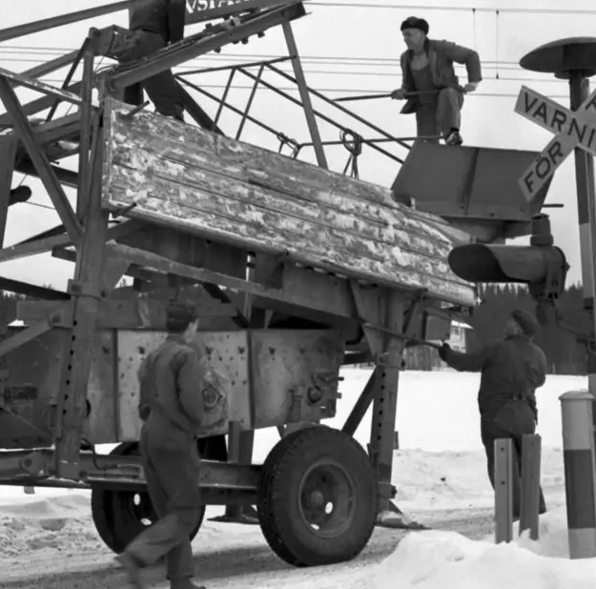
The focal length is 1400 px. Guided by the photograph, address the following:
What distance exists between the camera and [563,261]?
8.57 metres

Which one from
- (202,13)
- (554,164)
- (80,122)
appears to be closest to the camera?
(554,164)

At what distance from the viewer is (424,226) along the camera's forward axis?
10.6 metres

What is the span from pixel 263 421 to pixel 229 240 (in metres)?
1.38

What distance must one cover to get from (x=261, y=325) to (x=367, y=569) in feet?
9.21

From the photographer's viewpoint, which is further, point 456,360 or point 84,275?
point 456,360

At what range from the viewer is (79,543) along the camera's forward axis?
12.9 metres

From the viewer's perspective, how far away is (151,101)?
34.9ft

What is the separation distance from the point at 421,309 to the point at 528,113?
2.93 metres

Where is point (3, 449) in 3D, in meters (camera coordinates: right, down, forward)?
(-2.06, 1.09, 10.01)

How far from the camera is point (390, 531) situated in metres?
12.5

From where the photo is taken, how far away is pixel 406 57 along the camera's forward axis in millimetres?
11165

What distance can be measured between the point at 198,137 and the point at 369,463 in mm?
2616

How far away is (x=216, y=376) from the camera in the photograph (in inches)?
363

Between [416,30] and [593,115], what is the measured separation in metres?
3.58

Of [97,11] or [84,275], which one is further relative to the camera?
[97,11]

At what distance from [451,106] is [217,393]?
3.24m

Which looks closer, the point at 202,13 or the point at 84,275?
the point at 84,275

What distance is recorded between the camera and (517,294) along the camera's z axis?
15.2 metres

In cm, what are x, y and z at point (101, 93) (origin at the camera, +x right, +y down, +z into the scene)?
(-126, -130, 915)

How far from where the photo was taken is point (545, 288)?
27.3ft

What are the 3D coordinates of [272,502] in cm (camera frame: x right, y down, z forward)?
(-17, 140, 946)

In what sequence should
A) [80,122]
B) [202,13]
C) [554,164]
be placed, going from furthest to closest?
[202,13] → [80,122] → [554,164]
